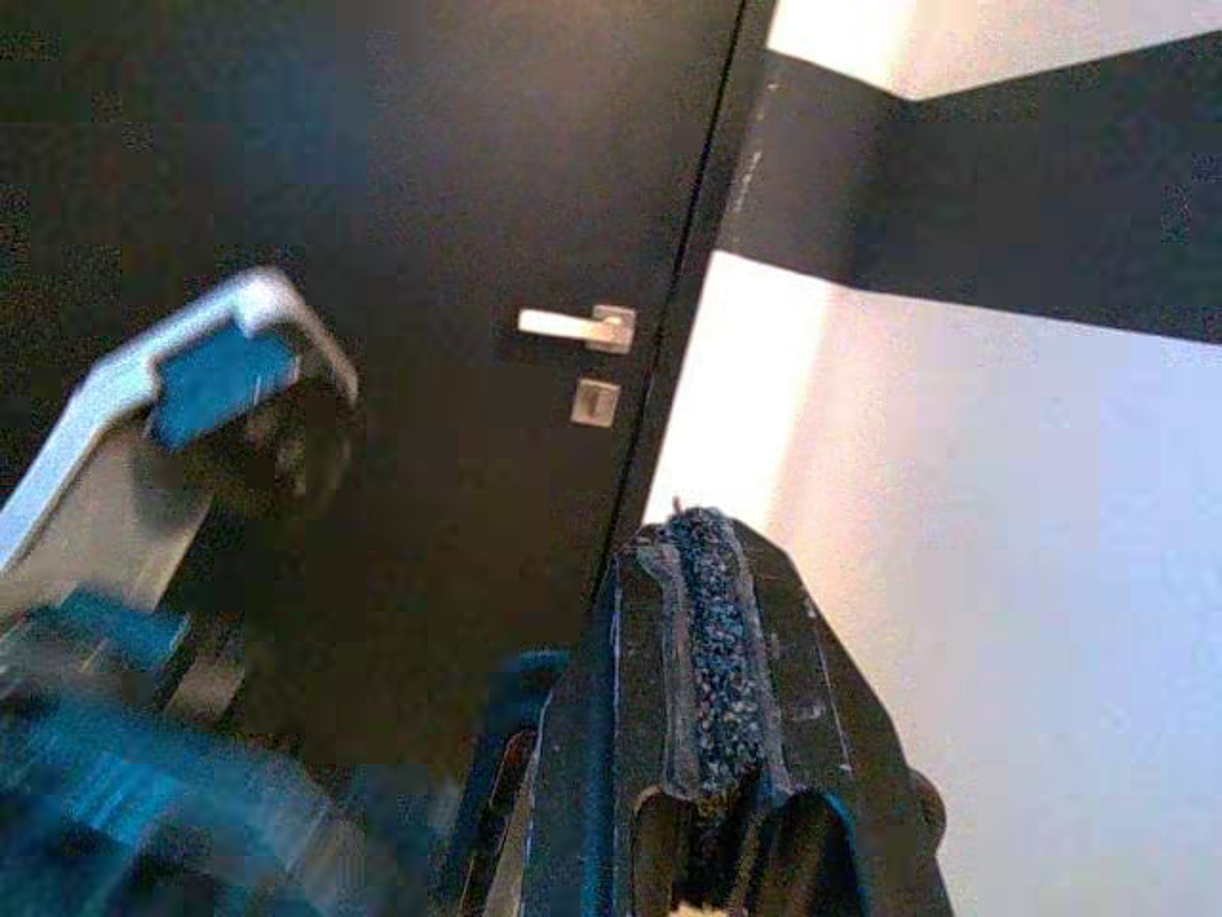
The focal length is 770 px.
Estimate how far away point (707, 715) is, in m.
0.07
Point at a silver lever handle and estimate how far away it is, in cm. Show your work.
Pixel: (604, 333)
Edge pixels: (518, 329), (632, 329)
Size in the image = 632 - 518 = 114 px
True size: about 13.0 cm
Distance = focal length * true size / size in the image = 770 * 13.0 / 114 = 87.8 cm
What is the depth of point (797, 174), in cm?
89.8
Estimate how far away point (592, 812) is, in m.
0.07
